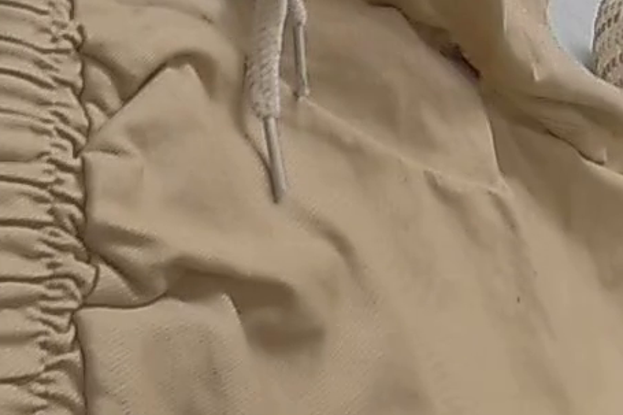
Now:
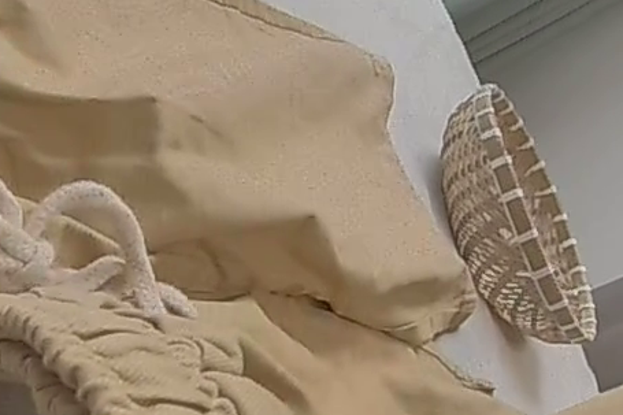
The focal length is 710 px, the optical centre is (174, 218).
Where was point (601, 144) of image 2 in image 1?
out of view
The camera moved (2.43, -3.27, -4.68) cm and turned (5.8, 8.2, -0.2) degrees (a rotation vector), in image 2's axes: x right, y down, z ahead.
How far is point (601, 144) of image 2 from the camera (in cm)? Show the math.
Same point in image 1: out of view, so can't triangulate
Depth ~ 185.1 cm
